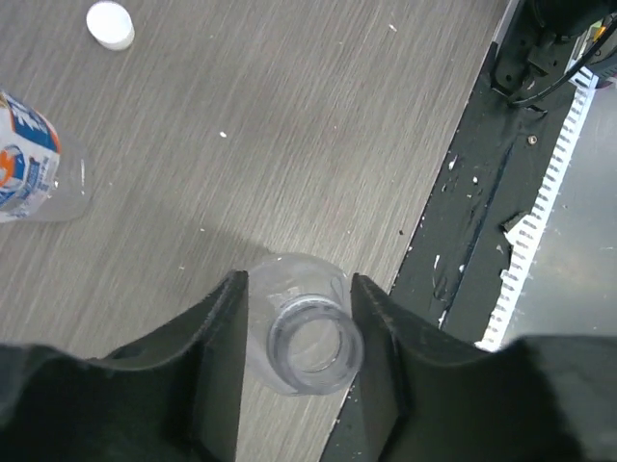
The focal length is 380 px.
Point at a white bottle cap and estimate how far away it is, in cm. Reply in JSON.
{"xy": [108, 19], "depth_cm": 28.0}
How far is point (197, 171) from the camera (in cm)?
30.7
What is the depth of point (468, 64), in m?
0.363
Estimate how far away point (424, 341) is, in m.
0.080
